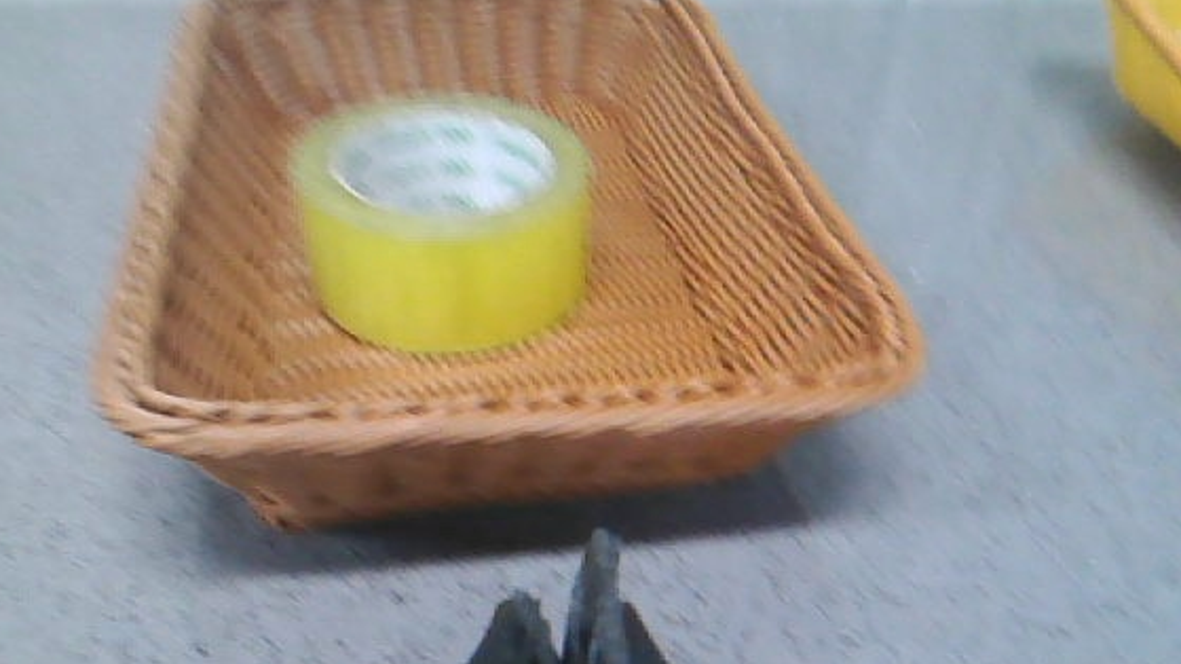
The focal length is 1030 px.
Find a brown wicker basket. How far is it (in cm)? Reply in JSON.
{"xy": [789, 297], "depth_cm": 37.4}
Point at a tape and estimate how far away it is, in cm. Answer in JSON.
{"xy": [442, 220], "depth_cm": 35.9}
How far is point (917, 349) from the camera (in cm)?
31.2
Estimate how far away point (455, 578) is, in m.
0.32
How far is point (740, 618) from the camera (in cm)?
31.4
